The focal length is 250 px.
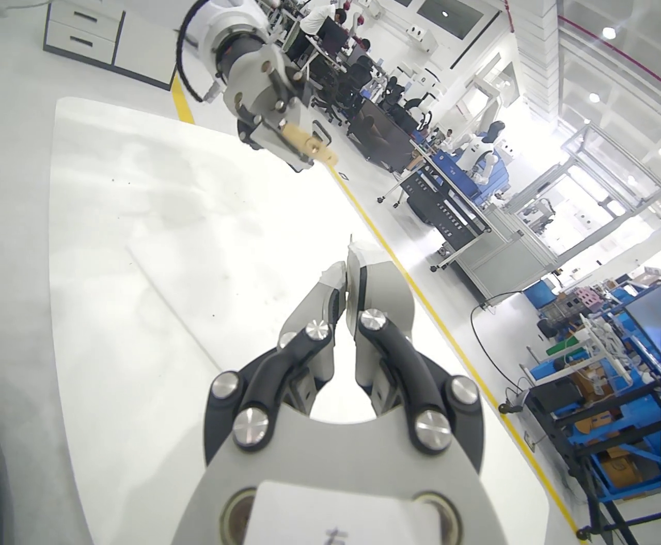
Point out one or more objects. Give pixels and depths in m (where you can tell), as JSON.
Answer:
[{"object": "key", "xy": [351, 239]}, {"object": "padlock", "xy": [308, 145], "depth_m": 0.200}]

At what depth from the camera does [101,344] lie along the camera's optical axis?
21.6cm

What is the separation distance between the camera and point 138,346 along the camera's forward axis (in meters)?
0.231

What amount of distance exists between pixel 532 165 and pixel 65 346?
6392 mm

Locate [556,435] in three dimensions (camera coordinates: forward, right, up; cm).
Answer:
(165.6, 164.8, -125.2)

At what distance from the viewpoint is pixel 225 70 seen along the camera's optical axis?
24.7cm

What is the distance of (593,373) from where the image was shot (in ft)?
6.131

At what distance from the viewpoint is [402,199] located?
3.792 m

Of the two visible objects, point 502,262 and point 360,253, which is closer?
point 360,253

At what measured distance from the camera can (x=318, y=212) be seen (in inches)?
22.85

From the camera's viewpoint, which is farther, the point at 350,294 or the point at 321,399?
the point at 321,399

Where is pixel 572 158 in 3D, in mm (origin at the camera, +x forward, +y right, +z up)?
(2322, 2437, 1065)

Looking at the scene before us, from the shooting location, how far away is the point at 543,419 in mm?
1691

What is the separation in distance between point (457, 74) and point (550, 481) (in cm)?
630.8

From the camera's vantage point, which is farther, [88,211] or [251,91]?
[88,211]

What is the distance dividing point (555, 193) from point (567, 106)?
414.7cm

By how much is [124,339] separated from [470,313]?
302.3cm

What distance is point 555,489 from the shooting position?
1572 millimetres
